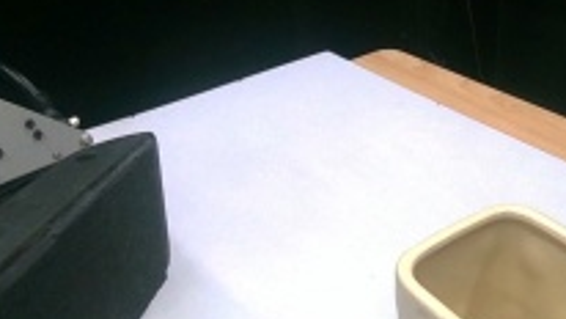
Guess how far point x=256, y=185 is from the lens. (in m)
0.508

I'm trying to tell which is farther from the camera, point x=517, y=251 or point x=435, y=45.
point x=435, y=45

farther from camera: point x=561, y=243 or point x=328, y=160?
point x=328, y=160

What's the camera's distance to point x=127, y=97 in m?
1.302

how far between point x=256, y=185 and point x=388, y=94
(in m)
0.204

